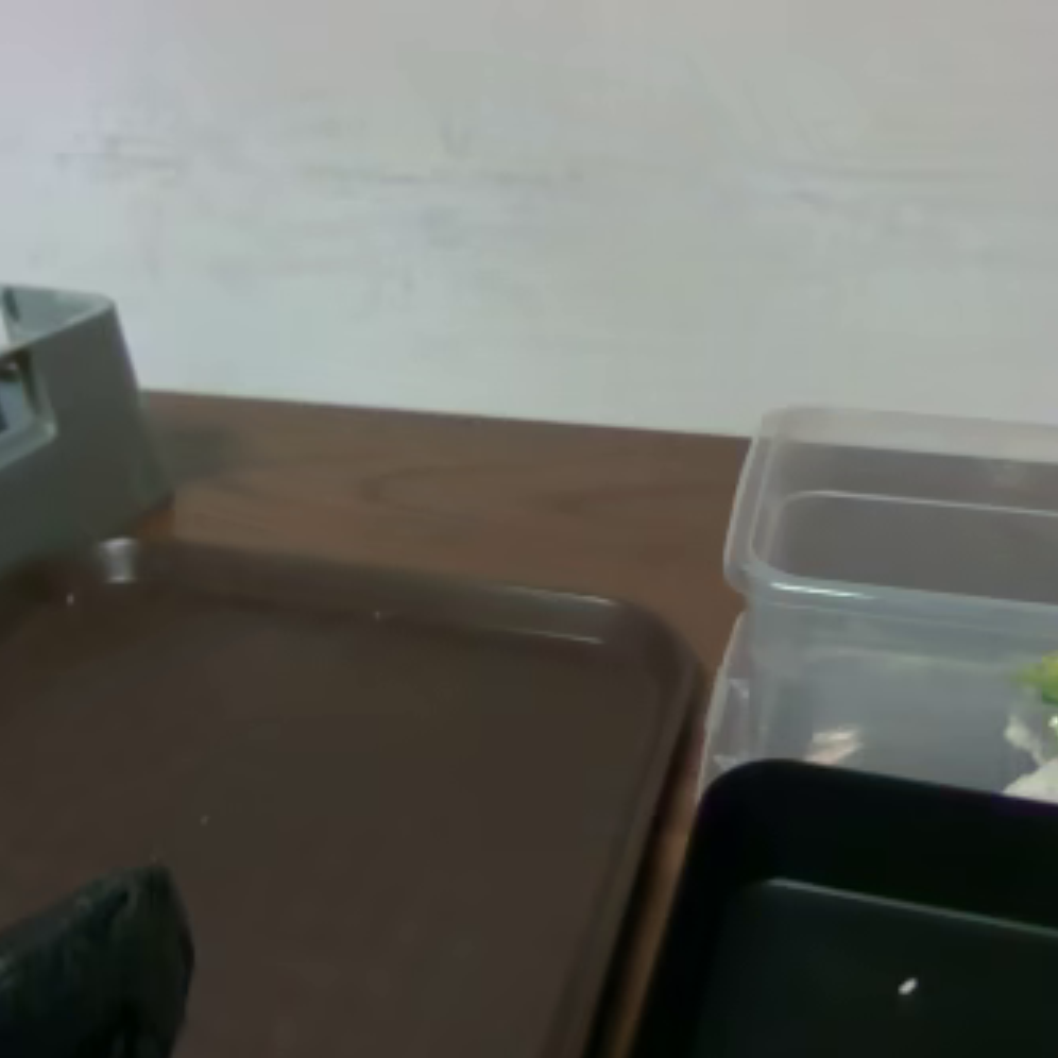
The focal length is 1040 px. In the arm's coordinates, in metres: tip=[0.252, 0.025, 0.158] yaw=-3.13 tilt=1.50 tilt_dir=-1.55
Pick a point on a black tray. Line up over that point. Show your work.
Black tray: at (871, 881)
Where the gripper would land: below the picture
Gap right in the picture ≈ 0.059 m
Gap up in the picture ≈ 0.165 m
Picture right, in the arm's axes = (cos(yaw), sin(yaw)) = (cos(-3.13), sin(-3.13)) = (-1.000, -0.012)
Picture up, in the arm's axes = (-sin(yaw), cos(yaw)) = (0.012, -1.000)
Move = gap right × picture right + gap up × picture up = 0.059 × (-1.000, -0.012) + 0.165 × (0.012, -1.000) = (-0.057, -0.166) m
Target = tip + move = (0.252, 0.025) + (-0.057, -0.166) = (0.195, -0.141) m
Length of the move = √((-0.057)² + (-0.166)²) = 0.176 m
Lined up before the move (within 0.02 m)? 0.176 ≥ 0.02, so no
